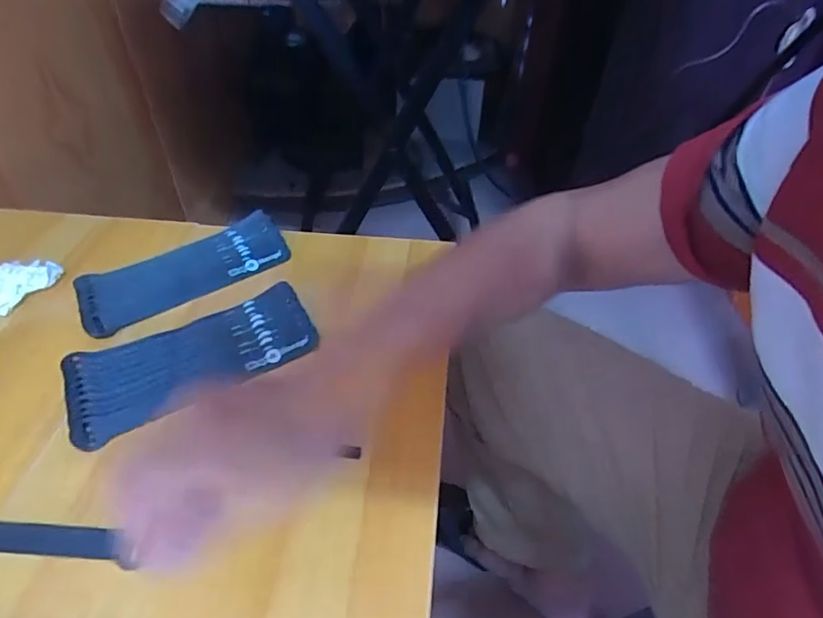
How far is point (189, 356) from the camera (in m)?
0.433
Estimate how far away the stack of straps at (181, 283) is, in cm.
52.4
